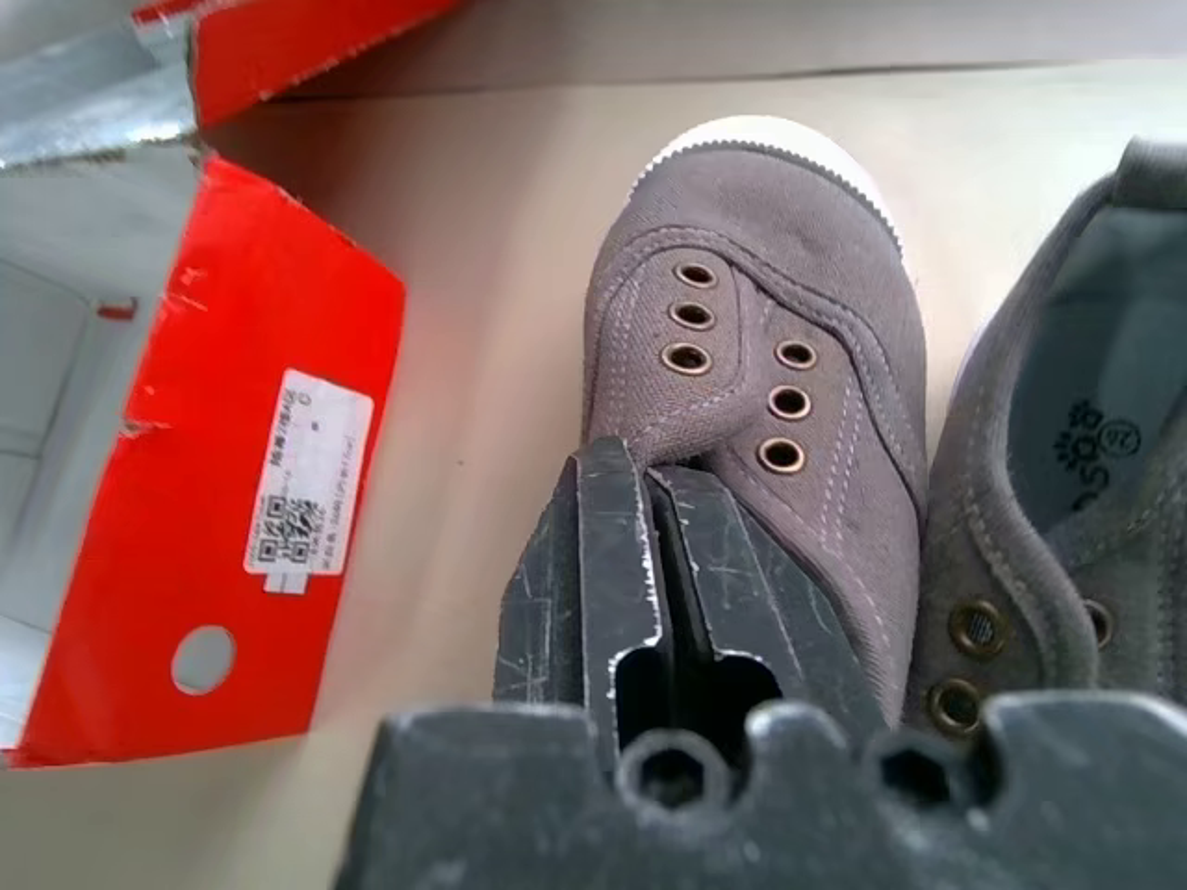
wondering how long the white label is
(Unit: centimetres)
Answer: 5.0
